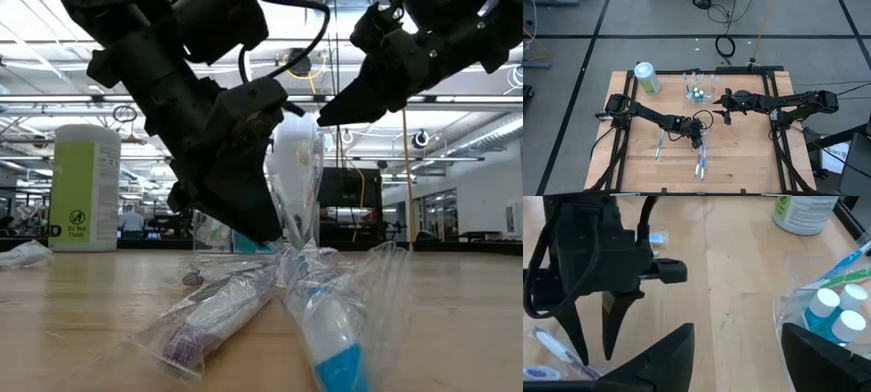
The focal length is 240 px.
What depth does the camera see the station at (735, 372) at? Answer: about 0.273 m
What depth does the camera see pixel (819, 252) at? Answer: about 0.425 m
What depth does the camera see pixel (838, 275) at? Answer: about 0.248 m
What depth does the camera see pixel (710, 234) at? Answer: about 0.446 m
